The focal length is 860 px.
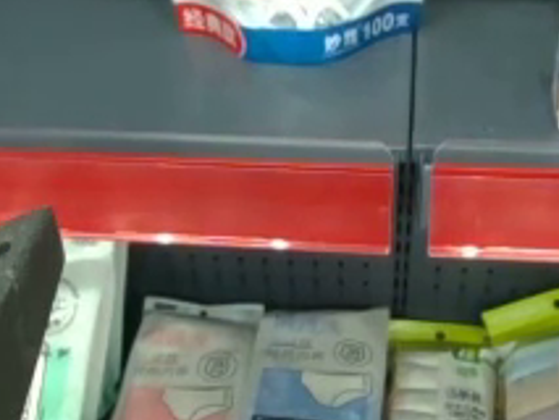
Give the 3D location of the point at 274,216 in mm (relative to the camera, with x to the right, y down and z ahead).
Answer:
(-2, 3, 371)

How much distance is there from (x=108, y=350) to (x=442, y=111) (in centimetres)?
46.1

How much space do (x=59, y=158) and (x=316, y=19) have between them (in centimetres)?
13.3

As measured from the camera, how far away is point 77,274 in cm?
74.7

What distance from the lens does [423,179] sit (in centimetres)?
35.6

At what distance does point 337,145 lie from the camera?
14.38 inches

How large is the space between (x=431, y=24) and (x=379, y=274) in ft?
1.270

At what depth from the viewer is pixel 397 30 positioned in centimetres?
44.2

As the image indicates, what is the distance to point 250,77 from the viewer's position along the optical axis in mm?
416

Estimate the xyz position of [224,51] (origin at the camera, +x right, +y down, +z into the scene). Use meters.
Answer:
(-0.027, -0.078, 0.440)

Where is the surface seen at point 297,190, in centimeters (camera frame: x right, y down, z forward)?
(0.8, -0.8, 36.5)

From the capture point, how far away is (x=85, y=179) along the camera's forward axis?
1.241ft

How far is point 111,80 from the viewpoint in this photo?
421mm

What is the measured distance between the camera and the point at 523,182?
350 mm

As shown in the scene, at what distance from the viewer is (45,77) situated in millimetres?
424

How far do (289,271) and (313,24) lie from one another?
431 mm
